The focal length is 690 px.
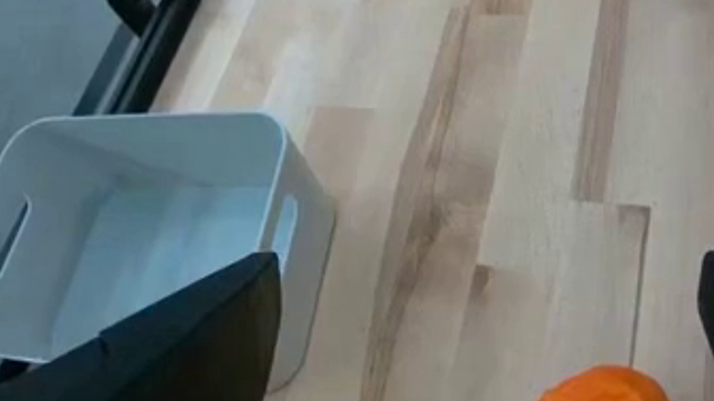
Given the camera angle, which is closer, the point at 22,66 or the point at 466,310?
the point at 466,310

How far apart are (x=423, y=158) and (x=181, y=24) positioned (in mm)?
245

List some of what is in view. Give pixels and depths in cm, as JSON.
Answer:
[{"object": "white-looking bin", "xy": [128, 247], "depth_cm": 47.0}]

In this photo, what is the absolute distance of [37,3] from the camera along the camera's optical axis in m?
2.297

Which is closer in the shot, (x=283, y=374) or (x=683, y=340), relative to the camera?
(x=683, y=340)

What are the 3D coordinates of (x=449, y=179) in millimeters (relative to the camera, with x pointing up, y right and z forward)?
(13, 55, 402)

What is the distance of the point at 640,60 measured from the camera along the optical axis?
0.385 meters

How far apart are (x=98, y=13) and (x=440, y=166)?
200.8 cm

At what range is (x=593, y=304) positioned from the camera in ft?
1.113

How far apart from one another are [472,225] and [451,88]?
0.317 feet

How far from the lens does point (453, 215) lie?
1.282ft

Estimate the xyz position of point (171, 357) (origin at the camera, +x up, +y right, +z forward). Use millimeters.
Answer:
(-16, -19, 75)

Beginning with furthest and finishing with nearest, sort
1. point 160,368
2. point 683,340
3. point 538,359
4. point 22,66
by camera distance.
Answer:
1. point 22,66
2. point 538,359
3. point 683,340
4. point 160,368

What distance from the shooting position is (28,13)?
2285 millimetres

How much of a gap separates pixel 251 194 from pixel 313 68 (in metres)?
0.099

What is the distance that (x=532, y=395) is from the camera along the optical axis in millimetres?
333

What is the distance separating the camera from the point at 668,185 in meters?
0.349

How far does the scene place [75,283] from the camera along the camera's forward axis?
0.473 m
